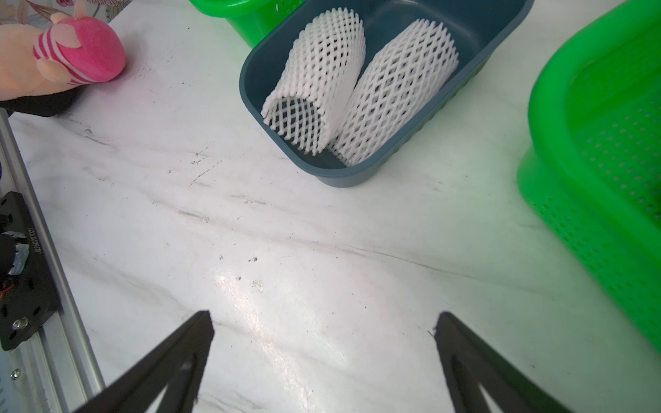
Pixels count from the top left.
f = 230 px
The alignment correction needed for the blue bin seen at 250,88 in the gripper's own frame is 7 centimeters left and 8 centimeters up.
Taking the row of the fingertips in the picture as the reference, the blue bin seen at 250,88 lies above it.
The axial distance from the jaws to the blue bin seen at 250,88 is 18 centimeters.
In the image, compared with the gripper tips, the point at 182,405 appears lower.
